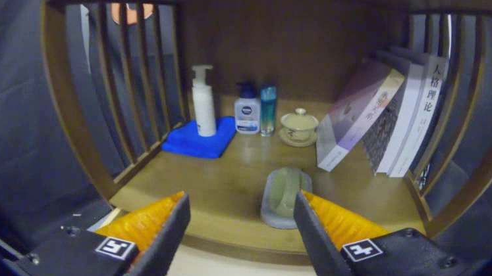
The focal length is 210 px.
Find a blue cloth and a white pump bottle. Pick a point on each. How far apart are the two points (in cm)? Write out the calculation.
Blue cloth: pixel (185, 144), depth ≈ 43.3 cm
White pump bottle: pixel (203, 92), depth ≈ 44.9 cm
Offset across the image ≈ 13.1 cm
Depth offset = 44.9 - 43.3 = 1.6 cm
Total distance = sqrt(offset across the image^2 + depth offset^2) = sqrt(13.1^2 + 1.6^2) = 13.2 cm
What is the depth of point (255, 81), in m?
0.485
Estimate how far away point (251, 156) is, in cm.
42.7
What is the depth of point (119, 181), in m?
0.311
